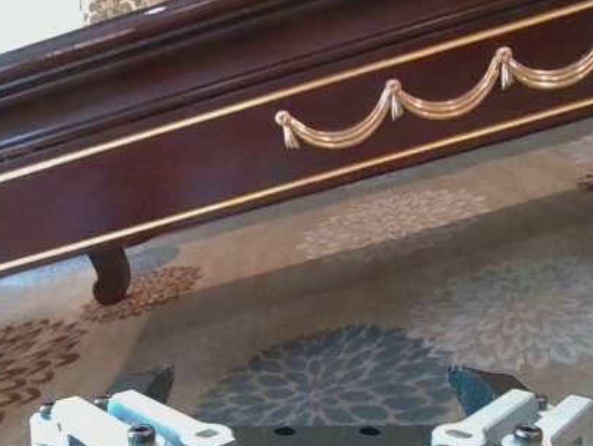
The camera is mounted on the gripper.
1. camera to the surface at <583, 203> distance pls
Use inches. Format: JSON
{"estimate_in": 46.1}
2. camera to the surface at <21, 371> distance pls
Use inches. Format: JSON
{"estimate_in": 45.0}
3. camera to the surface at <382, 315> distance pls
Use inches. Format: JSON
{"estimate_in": 37.5}
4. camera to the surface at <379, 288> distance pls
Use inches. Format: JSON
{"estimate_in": 41.6}
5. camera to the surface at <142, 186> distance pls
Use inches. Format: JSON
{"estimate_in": 23.3}
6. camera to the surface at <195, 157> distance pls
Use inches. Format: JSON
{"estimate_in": 23.0}
